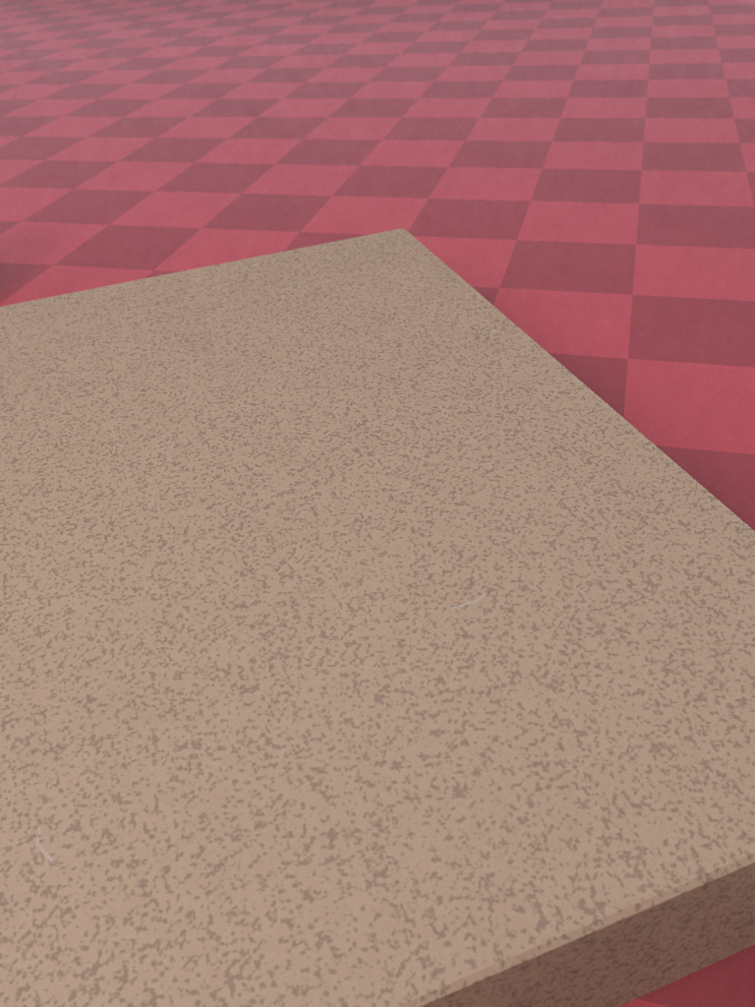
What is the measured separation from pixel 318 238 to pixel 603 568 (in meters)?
0.281

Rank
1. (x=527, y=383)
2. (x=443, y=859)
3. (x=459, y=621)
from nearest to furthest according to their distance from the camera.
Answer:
1. (x=443, y=859)
2. (x=459, y=621)
3. (x=527, y=383)

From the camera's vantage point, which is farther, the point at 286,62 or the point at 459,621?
the point at 286,62

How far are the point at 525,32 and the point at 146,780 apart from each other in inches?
31.88

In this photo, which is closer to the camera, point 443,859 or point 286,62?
point 443,859

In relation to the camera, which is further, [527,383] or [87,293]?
[87,293]

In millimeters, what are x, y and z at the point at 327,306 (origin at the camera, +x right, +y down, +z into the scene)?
(-15, -61, 260)

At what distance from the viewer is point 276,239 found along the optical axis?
39.8 centimetres

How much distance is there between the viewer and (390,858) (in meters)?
0.118

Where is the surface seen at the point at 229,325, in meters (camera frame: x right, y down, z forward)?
(-0.045, -0.054, 0.254)

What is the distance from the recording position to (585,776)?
0.126 metres

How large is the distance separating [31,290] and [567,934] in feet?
1.136

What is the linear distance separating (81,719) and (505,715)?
70mm

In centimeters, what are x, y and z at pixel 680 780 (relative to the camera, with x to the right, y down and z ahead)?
(4.5, 4.1, 12.4)

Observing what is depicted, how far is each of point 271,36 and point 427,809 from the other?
0.879m

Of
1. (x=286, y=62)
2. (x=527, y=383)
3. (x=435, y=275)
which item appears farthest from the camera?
(x=286, y=62)

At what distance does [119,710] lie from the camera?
14.1cm

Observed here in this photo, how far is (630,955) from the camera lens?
119 mm

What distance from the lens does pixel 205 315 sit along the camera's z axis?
0.261m

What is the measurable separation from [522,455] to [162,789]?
0.348ft

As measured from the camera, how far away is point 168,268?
37.7 cm

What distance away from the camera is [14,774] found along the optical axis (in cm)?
13.2

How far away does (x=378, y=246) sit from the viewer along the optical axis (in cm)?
29.6
